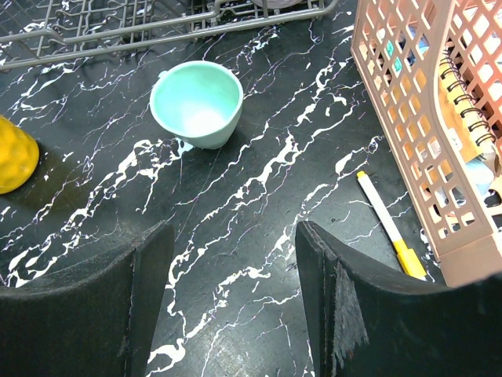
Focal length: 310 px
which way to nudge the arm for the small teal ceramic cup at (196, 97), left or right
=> left
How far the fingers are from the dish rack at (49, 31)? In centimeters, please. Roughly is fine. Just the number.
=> 33
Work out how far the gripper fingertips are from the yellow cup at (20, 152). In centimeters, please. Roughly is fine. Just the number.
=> 33
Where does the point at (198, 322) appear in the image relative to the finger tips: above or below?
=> below
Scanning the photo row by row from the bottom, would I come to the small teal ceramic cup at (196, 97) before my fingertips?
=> no
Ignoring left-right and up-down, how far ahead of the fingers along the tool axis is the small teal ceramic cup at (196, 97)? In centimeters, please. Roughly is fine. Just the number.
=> 21
